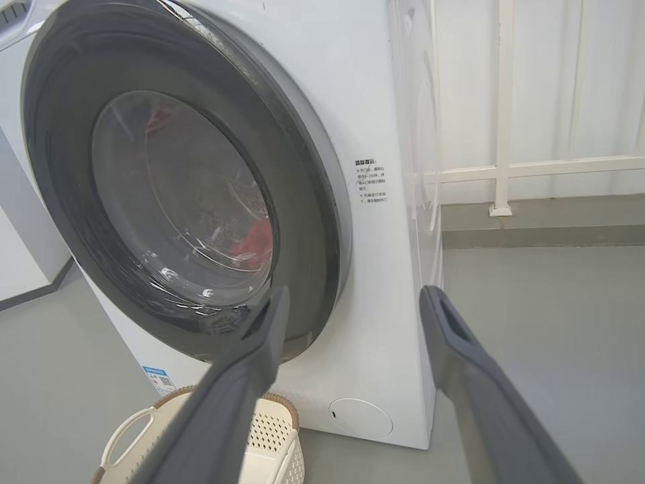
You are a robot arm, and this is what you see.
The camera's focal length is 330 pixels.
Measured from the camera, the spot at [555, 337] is 65.5cm away.
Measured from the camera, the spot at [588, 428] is 47.5cm away.
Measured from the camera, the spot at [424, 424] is 46.0cm away.
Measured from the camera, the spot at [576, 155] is 89.0cm away.
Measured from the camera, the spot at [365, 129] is 30.3cm away.
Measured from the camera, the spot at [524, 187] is 99.3cm away.
